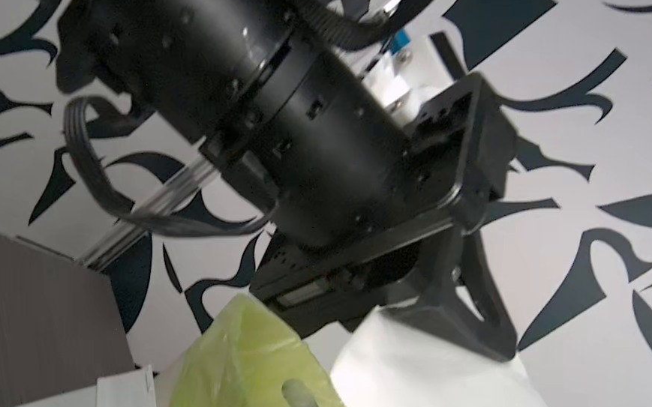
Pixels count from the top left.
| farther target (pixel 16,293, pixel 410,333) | pixel 16,293 |
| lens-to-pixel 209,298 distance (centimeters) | 78 |
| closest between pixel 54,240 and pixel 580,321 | pixel 580,321 |
